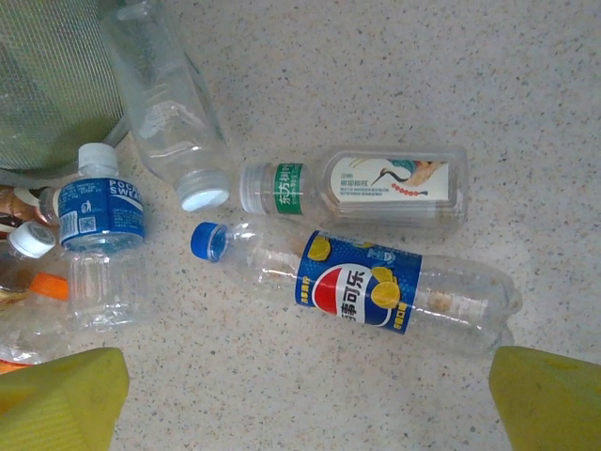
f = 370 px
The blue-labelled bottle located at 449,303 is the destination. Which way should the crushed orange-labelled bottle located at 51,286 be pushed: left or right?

Right.

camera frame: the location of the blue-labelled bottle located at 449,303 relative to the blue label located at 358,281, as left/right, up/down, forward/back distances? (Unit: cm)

Right 5.6 cm, down 1.3 cm, back 0.7 cm.

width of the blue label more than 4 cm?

Yes.

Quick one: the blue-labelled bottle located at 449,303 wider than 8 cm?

No.

